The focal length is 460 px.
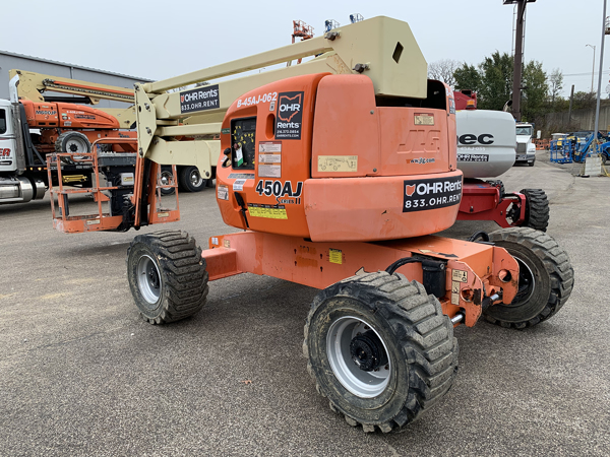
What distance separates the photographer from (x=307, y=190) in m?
3.26

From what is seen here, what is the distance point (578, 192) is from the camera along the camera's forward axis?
48.9 ft

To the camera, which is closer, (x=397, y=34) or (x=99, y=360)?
(x=397, y=34)

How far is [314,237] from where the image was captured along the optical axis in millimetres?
3387

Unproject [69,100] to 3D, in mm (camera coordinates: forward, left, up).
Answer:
(16844, 8699, 4753)

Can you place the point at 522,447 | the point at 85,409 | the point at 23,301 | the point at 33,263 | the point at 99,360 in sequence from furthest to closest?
the point at 33,263
the point at 23,301
the point at 99,360
the point at 85,409
the point at 522,447

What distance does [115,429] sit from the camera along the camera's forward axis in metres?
2.90

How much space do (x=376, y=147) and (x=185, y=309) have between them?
8.08ft

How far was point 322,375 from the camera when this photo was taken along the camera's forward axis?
2967mm

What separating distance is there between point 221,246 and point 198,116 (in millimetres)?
1442

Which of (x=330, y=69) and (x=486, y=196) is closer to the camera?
(x=330, y=69)

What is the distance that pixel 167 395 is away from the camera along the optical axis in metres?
3.27

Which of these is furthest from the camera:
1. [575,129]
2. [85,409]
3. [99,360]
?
[575,129]

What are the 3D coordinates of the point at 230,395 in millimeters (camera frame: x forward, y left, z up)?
(3248, 533, -1192)

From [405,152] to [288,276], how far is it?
170cm

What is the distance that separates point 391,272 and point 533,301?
169cm

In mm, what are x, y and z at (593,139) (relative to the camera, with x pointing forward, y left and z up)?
(23375, -14783, 4563)

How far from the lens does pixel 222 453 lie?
2639 mm

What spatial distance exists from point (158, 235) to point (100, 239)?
5.37 m

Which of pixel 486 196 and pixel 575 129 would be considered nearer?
pixel 486 196

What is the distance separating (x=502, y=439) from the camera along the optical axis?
8.91 feet

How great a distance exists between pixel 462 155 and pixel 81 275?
20.0ft

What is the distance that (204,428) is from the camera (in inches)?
113
